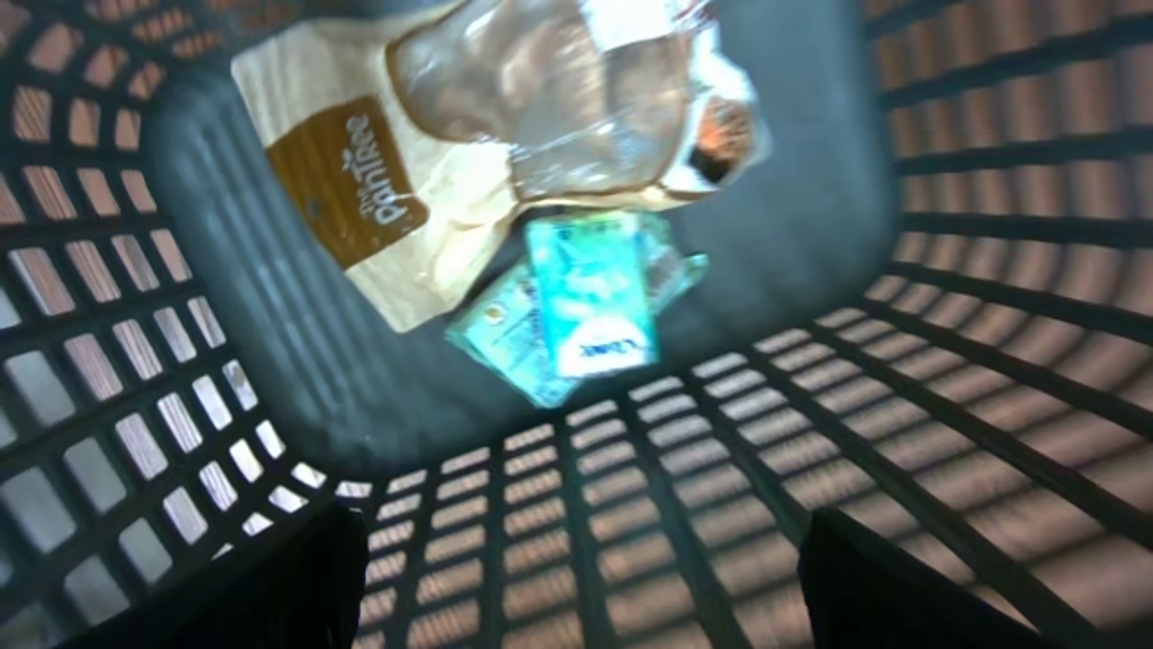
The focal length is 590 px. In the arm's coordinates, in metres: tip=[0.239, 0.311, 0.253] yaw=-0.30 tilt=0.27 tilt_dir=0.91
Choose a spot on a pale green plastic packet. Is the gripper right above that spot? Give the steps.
Pale green plastic packet: pixel (494, 332)
Going straight down, the gripper lands at: (539, 321)
Gap right in the picture ≈ -0.022 m
Gap up in the picture ≈ -0.011 m
Picture right, in the arm's axes = (cos(yaw), sin(yaw)) = (cos(-0.30), sin(-0.30)) = (0.955, -0.296)
Picture up, in the arm's axes = (-sin(yaw), cos(yaw)) = (0.296, 0.955)
Move = gap right * picture right + gap up * picture up = -0.022 * (0.955, -0.296) + (-0.011) * (0.296, 0.955) = (-0.024, -0.004) m
New position = tip + move = (0.239, 0.311) + (-0.024, -0.004) = (0.215, 0.307) m
Distance to move = sqrt((-0.024)^2 + (-0.004)^2) = 0.024 m
Lined up (within 0.02 m)? 0.024 >= 0.02, so no
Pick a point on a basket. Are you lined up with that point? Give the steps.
Basket: pixel (903, 379)
Going straight down, the gripper lands at: (539, 321)
Gap right in the picture ≈ 0.150 m
Gap up in the picture ≈ -0.017 m
Picture right, in the arm's axes = (cos(yaw), sin(yaw)) = (cos(-0.30), sin(-0.30)) = (0.955, -0.296)
Picture up, in the arm's axes = (-sin(yaw), cos(yaw)) = (0.296, 0.955)
Move = gap right * picture right + gap up * picture up = 0.150 * (0.955, -0.296) + (-0.017) * (0.296, 0.955) = (0.138, -0.061) m
New position = tip + move = (0.239, 0.311) + (0.138, -0.061) = (0.377, 0.250) m
Distance to move = sqrt(0.138^2 + (-0.061)^2) = 0.151 m
Lined up (within 0.02 m)? 0.151 >= 0.02, so no
